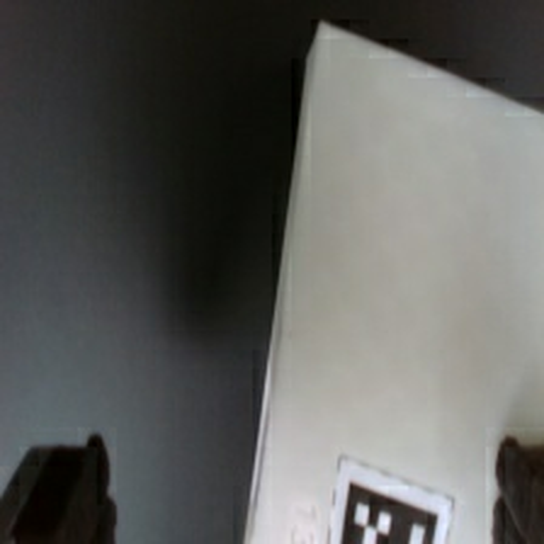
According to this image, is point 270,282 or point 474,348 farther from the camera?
point 270,282

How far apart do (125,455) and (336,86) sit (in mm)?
85

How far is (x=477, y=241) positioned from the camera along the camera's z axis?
0.287 feet

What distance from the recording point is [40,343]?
112 mm

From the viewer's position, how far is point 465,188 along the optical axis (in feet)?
0.284

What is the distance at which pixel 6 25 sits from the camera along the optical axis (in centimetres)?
10.4

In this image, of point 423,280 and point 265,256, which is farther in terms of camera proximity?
point 265,256

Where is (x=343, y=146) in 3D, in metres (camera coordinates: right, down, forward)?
(0.015, -0.015, 0.086)

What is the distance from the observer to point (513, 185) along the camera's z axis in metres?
0.087

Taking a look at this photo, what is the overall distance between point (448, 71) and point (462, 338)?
0.137 ft

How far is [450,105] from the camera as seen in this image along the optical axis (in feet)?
0.280

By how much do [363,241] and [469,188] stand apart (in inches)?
0.97

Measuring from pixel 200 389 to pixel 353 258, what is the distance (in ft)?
0.171

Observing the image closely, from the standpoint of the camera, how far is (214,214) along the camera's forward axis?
10.8 centimetres

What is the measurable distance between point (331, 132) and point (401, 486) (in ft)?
0.163

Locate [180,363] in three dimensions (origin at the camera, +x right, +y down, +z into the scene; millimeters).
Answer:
(-28, 16, 112)

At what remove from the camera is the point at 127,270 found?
0.361 feet

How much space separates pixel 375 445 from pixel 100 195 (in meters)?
0.082

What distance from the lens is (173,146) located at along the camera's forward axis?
10.7cm

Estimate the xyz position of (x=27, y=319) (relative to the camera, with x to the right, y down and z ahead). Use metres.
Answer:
(-0.072, 0.008, 0.111)
